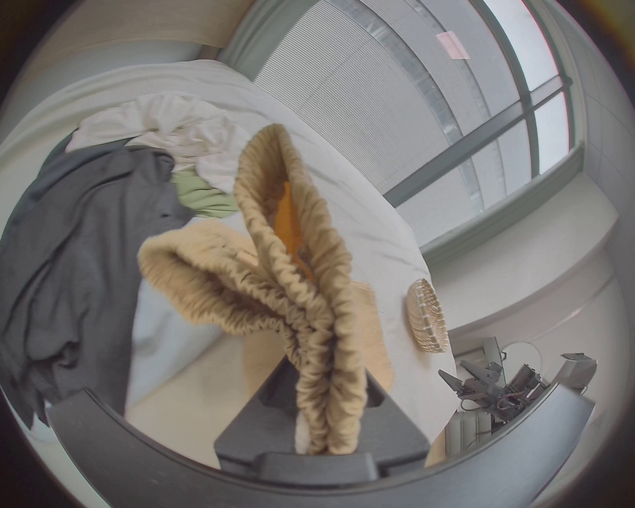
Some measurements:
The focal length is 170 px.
What's the range from the camera to the spot at pixel (424, 194) in meters? Reply in plain English. The picture puts the spot at pixel (424, 194) at a depth of 1.24 metres.
What's the range from the camera to the spot at pixel (347, 134) in meters? Reply in plain English. The picture puts the spot at pixel (347, 134) at a depth of 1.01 metres.
What's the range from the camera to the spot at pixel (383, 155) in meters? Reply in plain English. The picture puts the spot at pixel (383, 155) at a depth of 1.13 metres.
What's the range from the camera to the spot at pixel (452, 237) in meters? Reply in plain English. The picture puts the spot at pixel (452, 237) at a depth of 1.45 metres.
What's the range from the camera to the spot at pixel (463, 200) in meters? Reply in plain English. The picture puts the spot at pixel (463, 200) at a depth of 1.23 metres.
What's the range from the camera to the spot at pixel (386, 321) in meters? Reply in plain English. The picture puts the spot at pixel (386, 321) at a depth of 0.41 metres.
